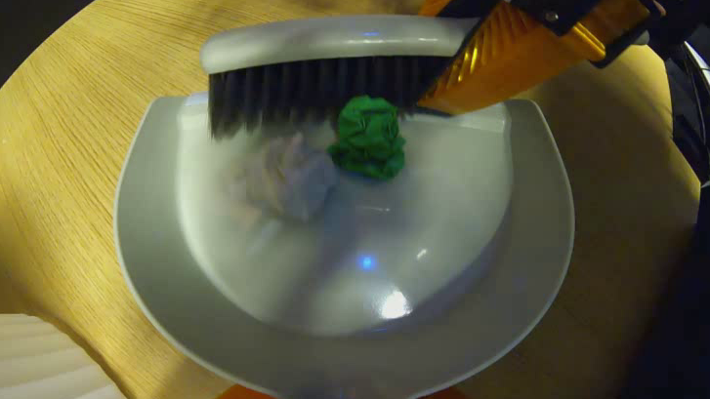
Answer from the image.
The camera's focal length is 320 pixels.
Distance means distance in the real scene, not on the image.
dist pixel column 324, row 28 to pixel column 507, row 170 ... 12.4 cm
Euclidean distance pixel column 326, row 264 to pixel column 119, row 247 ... 9.6 cm
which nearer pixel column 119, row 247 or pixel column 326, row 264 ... Pixel column 119, row 247
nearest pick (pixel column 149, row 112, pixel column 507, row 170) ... Pixel column 149, row 112
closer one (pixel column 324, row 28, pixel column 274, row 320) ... Pixel column 324, row 28
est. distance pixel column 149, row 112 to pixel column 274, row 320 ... 13.9 cm
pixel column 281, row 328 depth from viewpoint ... 13.6 cm
